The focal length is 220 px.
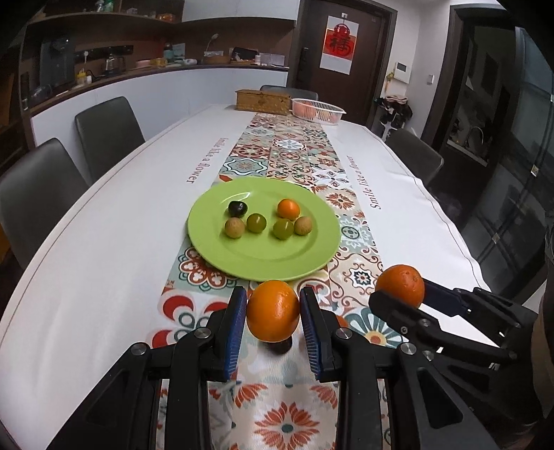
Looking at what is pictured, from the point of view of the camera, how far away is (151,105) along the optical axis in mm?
1120

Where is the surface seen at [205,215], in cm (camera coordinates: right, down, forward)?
(-10.4, -1.4, 30.2)

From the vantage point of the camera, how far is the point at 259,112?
3.023 feet

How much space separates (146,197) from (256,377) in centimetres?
34.4

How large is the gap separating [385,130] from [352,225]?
1985 mm

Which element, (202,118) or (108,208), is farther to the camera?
(202,118)

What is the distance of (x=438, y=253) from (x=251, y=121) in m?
0.745

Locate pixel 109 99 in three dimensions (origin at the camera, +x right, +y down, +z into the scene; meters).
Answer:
(-0.821, -0.643, 0.704)

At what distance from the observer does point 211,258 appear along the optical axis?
0.793 feet

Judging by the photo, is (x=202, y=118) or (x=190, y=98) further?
(x=190, y=98)

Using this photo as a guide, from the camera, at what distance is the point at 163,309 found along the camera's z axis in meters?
0.201

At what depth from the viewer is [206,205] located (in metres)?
0.316

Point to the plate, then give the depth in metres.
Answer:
(205, 241), 0.264 metres

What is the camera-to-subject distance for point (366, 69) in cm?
177.2

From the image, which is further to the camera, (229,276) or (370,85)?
(370,85)

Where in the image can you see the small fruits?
(256, 222)

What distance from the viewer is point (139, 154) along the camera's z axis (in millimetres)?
485

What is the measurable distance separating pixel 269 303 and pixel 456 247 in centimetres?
47.9

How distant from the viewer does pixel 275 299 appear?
0.116 m
